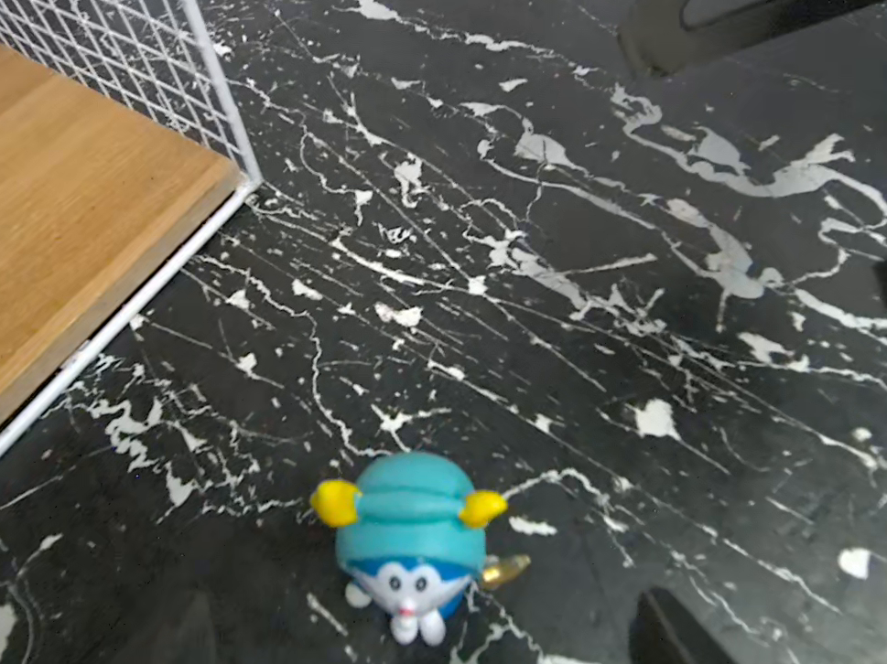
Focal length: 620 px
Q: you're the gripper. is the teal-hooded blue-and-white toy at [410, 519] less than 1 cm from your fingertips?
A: Nope
